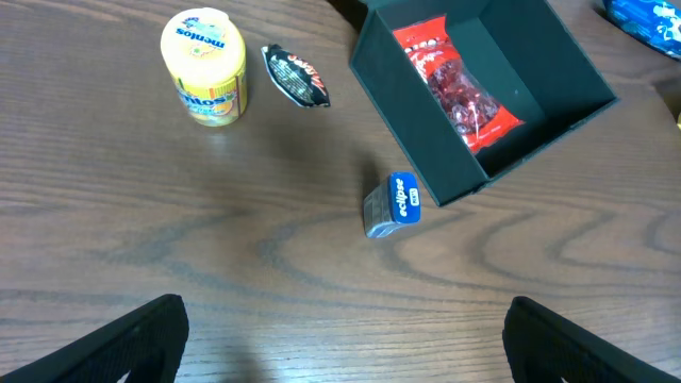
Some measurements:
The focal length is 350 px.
Q1. How long do you think the black snack packet is, in mm?
A1. Best guess, 84 mm.

Q2. For the black snack packet, is its width over 60 mm? Reply YES or NO.
A2. NO

Q3. The black snack packet vs the lid at (202, 42), which is nearer the lens?
A3. The lid is nearer the lens.

